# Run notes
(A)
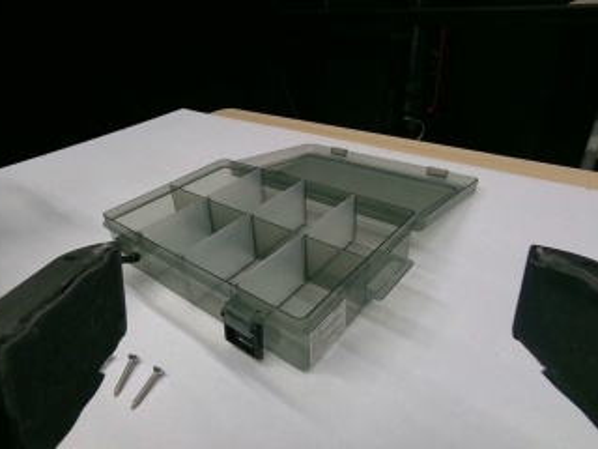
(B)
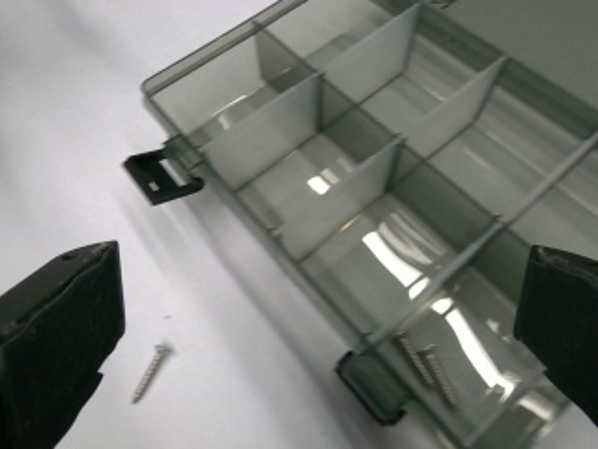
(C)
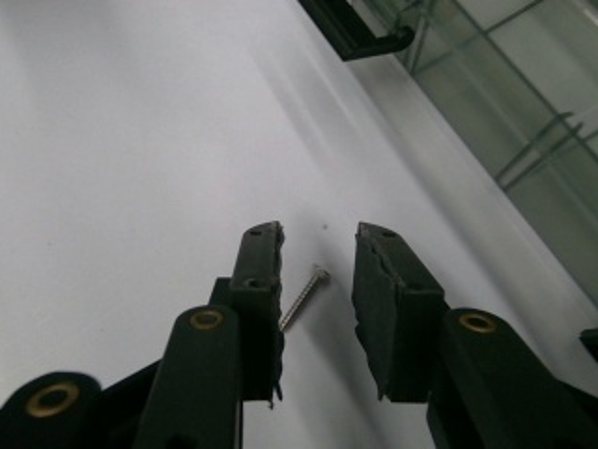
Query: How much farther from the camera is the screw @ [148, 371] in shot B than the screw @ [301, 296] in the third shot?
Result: 0.040 m.
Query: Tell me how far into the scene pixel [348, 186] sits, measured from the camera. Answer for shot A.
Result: About 0.403 m.
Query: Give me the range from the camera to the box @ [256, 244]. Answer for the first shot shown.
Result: About 0.302 m.
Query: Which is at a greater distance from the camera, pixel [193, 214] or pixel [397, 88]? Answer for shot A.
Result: Pixel [397, 88].
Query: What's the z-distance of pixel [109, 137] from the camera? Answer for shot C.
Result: About 0.147 m.
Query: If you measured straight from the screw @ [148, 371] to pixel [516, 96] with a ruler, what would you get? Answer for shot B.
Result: About 0.200 m.
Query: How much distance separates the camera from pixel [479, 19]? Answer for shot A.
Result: About 1.052 m.
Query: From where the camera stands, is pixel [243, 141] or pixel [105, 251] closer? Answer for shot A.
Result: Pixel [105, 251].
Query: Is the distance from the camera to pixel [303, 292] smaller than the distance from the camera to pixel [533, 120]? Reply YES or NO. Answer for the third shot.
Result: NO.
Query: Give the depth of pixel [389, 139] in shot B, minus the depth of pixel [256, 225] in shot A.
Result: -0.124 m.
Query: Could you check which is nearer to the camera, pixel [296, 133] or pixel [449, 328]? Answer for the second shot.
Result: Pixel [449, 328].
